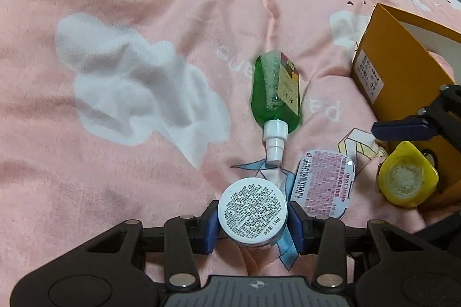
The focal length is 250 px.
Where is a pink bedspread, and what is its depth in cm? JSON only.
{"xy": [120, 175], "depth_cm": 11.4}
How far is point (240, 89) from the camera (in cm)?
22.9
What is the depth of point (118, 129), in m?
0.132
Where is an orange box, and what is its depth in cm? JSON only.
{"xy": [407, 80], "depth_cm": 21.2}
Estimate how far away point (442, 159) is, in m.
0.173
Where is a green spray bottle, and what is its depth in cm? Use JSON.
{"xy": [278, 87], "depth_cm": 22.4}
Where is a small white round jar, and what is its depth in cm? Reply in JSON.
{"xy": [252, 213], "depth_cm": 13.1}
